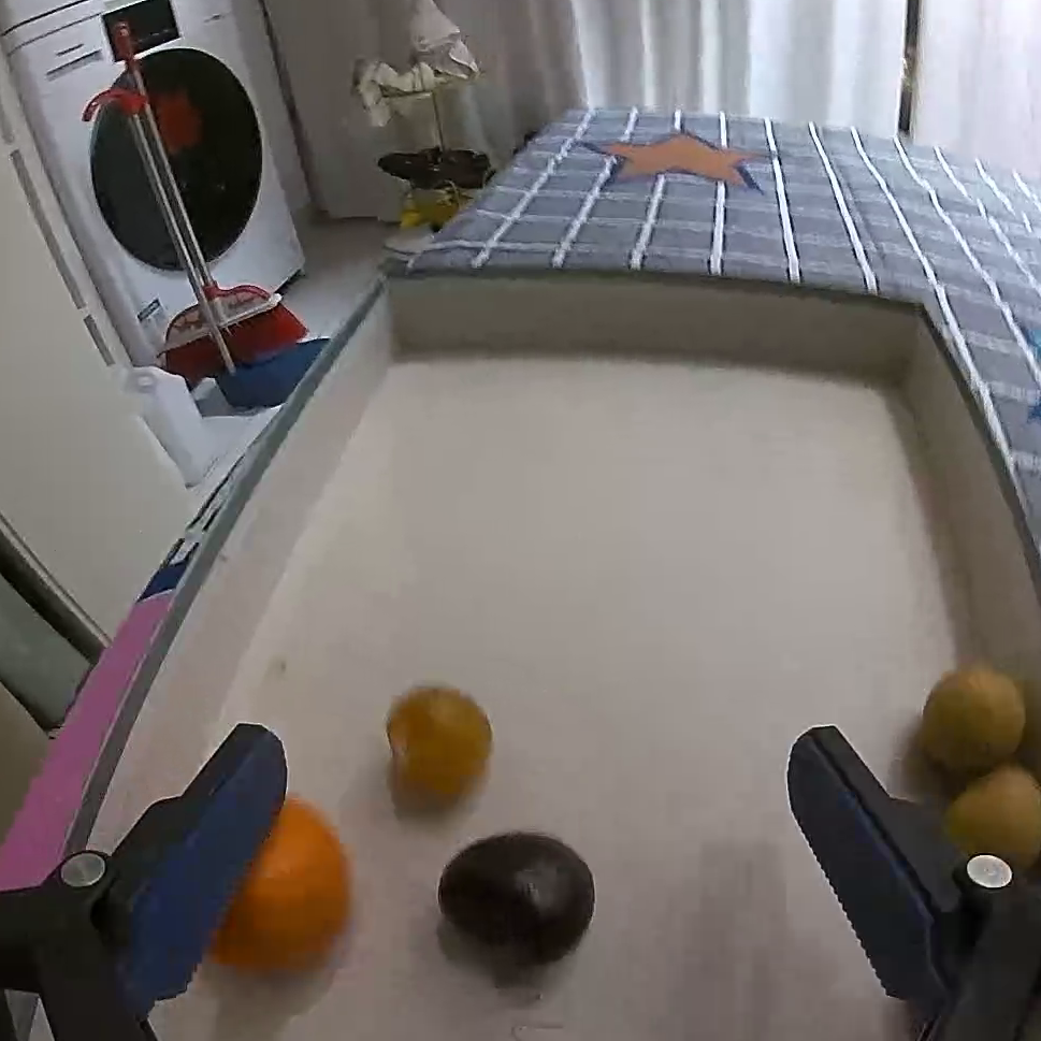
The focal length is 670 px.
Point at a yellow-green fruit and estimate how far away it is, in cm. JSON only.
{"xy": [997, 813], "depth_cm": 10.2}
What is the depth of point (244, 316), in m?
1.058
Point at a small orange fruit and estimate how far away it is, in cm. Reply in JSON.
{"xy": [287, 914], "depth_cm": 9.9}
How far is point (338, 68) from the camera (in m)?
1.399
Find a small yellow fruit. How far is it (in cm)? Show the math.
Pixel: (435, 731)
Edges: (390, 743), (491, 743)
Apparent span = 491 - 390 = 101 px
Actual span ~ 2.1 cm
Depth = focal length * actual span / apparent span = 670 * 2.1 / 101 = 13.9 cm
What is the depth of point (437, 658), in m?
0.165
